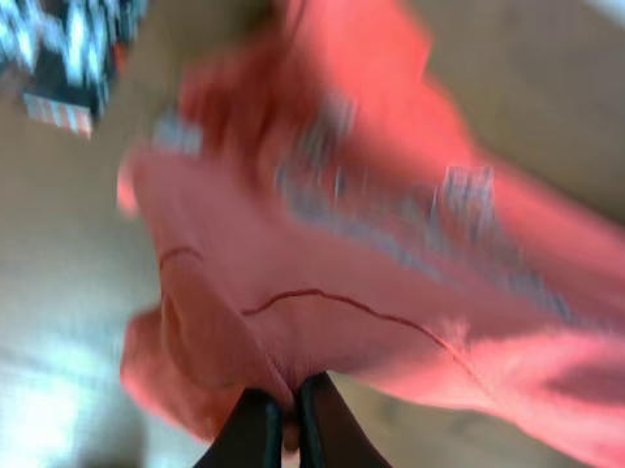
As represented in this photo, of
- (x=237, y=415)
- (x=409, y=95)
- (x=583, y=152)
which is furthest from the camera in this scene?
(x=583, y=152)

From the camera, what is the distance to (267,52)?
397mm

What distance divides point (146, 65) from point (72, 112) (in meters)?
0.078

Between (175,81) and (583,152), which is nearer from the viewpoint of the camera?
(175,81)

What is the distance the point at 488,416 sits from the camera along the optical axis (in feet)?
1.633

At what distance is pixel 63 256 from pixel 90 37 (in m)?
0.180

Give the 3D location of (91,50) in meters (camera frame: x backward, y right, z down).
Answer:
(-0.327, -0.177, -0.148)

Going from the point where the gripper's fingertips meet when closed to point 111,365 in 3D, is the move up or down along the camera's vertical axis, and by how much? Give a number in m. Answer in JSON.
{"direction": "down", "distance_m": 0.080}

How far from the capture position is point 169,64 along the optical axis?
372 mm

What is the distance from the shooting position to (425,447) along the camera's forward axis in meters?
0.467

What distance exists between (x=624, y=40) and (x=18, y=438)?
0.816m

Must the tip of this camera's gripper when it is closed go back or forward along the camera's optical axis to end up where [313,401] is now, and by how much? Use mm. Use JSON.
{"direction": "back", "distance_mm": 22}

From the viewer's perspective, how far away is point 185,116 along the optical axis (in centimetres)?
37.2

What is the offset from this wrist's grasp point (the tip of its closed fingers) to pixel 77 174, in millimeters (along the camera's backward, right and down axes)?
(-250, -192, -84)

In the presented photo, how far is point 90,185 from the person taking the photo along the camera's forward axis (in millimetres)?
348

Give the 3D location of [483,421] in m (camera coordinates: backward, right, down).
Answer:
(-0.495, 0.197, 0.217)

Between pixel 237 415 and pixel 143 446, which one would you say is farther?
pixel 143 446

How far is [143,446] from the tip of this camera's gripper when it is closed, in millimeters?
340

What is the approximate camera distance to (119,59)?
35.1cm

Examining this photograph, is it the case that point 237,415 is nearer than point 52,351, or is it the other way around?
point 237,415

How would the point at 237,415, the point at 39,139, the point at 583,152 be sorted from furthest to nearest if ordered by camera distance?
the point at 583,152 → the point at 39,139 → the point at 237,415

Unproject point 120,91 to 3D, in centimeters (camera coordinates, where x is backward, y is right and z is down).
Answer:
(-35.7, -16.7, -12.4)

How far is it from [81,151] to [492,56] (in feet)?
1.492

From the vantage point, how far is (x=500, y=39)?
50.5cm

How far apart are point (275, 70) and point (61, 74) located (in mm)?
182

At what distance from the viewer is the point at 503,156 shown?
19.93 inches

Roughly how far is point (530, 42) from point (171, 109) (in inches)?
17.08
